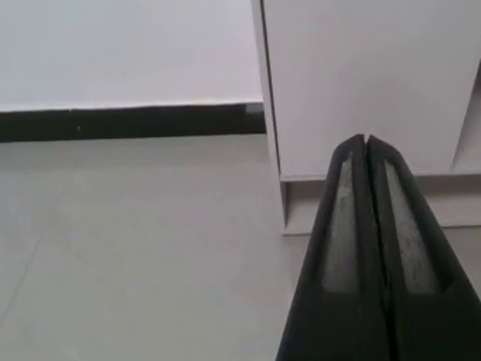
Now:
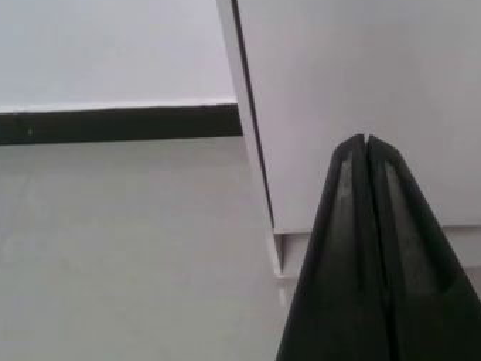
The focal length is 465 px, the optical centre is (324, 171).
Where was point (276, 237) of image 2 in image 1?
[282, 185]
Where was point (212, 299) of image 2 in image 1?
[230, 253]
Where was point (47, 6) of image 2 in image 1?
[109, 18]
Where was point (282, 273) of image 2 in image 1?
[286, 228]
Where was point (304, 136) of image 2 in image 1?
[308, 84]
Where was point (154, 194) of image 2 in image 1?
[181, 176]
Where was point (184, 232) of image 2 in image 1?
[206, 204]
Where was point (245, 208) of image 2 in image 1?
[257, 186]
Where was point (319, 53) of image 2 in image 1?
[318, 13]
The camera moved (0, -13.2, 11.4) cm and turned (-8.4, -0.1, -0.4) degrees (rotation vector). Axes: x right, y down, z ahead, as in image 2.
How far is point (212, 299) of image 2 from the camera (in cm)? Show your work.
Match in image 1: (230, 253)
Lens distortion: small
Without the rotation = (230, 253) rotated by (8.4, 0.1, 0.4) degrees = (232, 183)
Shift in y = 183 − 299 = -116 px
Pixels from centre = 183 − 171 = 12 px
Depth = (focal length × move down − pixels from centre × move ahead) / shift = (465 × (-13.2) − 12 × 11.4) / (-116) = (-6138 − 136.8) / (-116) = -6274.8 / (-116) = 54.1 cm
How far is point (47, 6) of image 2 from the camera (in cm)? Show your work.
Match in image 1: (109, 18)
Lens distortion: small
Without the rotation = (109, 18) rotated by (8.4, 0.1, 0.4) degrees = (98, -63)
Shift in y = -63 − 6 = -69 px
Pixels from centre = -63 − 171 = -234 px
Depth = (focal length × move down − pixels from centre × move ahead) / shift = (465 × (-13.2) − (-234) × 11.4) / (-69) = (-6138 − (-2667.6)) / (-69) = -3470.4 / (-69) = 50.3 cm
